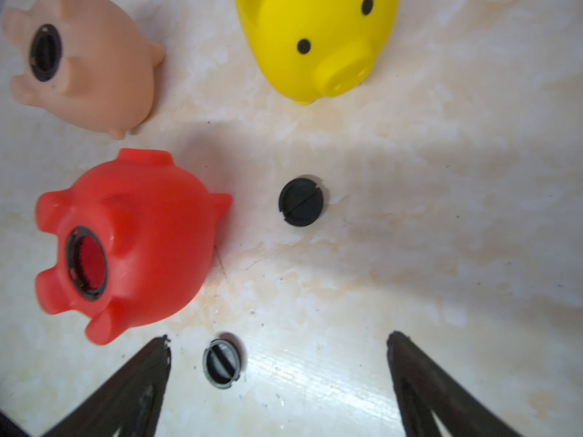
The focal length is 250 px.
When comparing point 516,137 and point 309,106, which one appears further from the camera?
point 309,106

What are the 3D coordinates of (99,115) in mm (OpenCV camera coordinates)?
(-179, -89, 214)

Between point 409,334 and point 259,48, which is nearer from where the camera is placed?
point 259,48

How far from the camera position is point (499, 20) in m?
0.18

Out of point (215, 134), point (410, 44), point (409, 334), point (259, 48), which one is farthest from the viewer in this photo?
point (215, 134)

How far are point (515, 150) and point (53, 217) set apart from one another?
0.30m

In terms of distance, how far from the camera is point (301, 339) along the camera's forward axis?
0.20 m

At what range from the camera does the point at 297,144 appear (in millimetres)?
216

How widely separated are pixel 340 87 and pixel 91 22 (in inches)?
8.41

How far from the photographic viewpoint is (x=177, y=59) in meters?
0.27

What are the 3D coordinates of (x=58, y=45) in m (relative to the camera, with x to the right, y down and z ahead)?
(-0.195, -0.134, 0.188)

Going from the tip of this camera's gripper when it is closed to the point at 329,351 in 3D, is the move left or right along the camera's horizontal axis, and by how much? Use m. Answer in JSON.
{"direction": "right", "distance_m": 0.033}

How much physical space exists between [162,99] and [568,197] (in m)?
0.36

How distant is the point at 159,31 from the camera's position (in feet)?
0.94

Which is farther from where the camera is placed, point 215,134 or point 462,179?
point 215,134

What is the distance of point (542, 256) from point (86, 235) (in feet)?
0.93

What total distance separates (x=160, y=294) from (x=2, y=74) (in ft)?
1.93

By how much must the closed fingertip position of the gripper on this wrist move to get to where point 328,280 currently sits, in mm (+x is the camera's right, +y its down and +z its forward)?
(33, -3, 98)

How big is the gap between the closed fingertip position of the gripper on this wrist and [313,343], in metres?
0.11

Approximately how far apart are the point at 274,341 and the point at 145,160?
162 millimetres

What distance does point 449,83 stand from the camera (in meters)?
0.18

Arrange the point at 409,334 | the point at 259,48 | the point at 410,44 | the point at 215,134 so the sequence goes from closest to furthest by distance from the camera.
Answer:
the point at 259,48 → the point at 409,334 → the point at 410,44 → the point at 215,134

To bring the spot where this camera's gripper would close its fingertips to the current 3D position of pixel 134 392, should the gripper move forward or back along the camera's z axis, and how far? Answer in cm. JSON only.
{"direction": "back", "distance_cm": 2.4}

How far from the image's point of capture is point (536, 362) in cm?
15.5

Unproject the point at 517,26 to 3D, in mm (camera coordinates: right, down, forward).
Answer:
(157, -125, 176)

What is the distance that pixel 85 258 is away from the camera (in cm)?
15.9

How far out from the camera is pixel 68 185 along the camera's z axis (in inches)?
12.11
